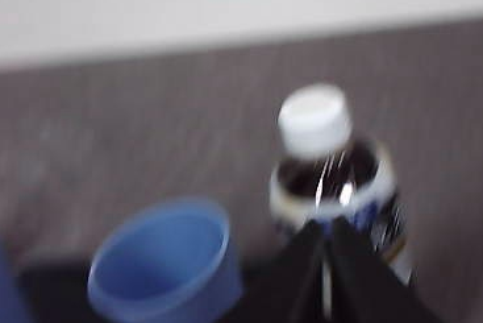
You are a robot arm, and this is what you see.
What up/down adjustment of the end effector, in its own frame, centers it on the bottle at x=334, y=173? Down by 57 mm.
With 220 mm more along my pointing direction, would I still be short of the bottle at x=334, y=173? No.
